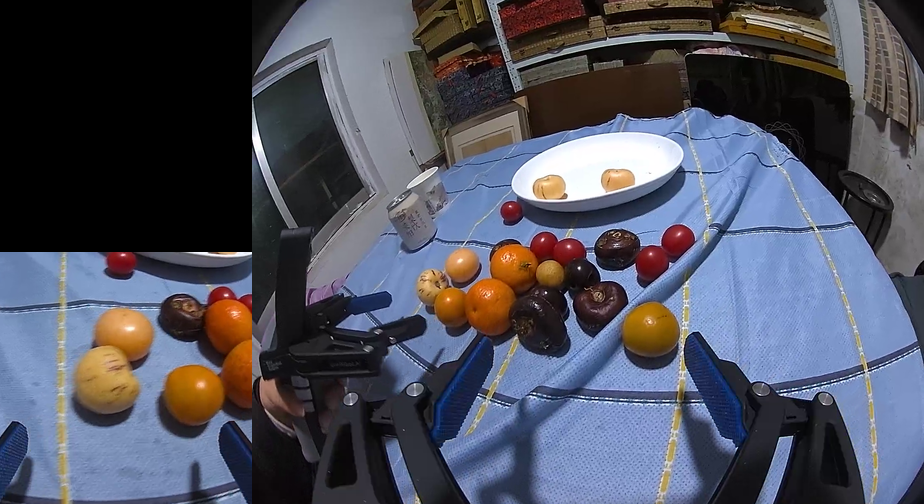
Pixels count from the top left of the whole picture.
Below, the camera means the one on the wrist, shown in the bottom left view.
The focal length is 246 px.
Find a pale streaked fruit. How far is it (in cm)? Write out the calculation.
Pixel: (106, 379)
Endpoints: (88, 351), (118, 412)
Apparent span = sqrt((118 - 88)^2 + (412 - 351)^2) = 68 px
True span ≈ 4.0 cm
Depth = focal length * true span / apparent span = 246 * 4.0 / 68 = 14.5 cm
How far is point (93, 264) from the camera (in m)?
0.265
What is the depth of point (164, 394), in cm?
14.7
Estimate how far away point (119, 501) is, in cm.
12.4
